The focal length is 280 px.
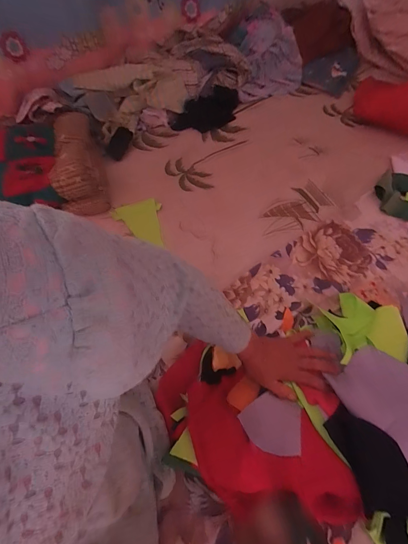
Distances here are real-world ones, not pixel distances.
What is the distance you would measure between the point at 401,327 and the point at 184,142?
714 mm

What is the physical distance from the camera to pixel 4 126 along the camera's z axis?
29.71 inches

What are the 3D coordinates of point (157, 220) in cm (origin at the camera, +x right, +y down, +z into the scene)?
(-12.1, -13.4, 72.5)

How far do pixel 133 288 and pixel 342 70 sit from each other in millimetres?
1089

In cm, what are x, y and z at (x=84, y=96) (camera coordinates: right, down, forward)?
(-34.1, -50.5, 80.0)

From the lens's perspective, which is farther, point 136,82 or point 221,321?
point 136,82

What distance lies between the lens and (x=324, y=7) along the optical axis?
0.842 metres

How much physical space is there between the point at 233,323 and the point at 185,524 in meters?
0.317

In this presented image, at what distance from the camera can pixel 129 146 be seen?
0.856 meters

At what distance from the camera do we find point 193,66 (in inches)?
31.55

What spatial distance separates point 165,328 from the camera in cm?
29.6

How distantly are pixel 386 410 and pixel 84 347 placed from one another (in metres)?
0.411

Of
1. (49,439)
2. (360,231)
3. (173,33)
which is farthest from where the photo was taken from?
(173,33)

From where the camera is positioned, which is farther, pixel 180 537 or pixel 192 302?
pixel 180 537

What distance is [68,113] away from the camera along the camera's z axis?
76.9 cm

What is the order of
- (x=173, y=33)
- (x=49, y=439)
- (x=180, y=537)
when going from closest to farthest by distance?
(x=49, y=439)
(x=180, y=537)
(x=173, y=33)

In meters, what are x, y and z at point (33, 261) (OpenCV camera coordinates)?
(-0.089, -0.006, 0.149)

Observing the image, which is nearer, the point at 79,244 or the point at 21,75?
the point at 79,244

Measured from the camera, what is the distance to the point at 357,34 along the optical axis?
88.7 centimetres

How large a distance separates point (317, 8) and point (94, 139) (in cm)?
81.5

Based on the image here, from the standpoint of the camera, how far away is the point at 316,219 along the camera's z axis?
0.678 meters

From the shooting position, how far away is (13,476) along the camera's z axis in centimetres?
18.6

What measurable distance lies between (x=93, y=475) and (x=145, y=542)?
0.695 feet
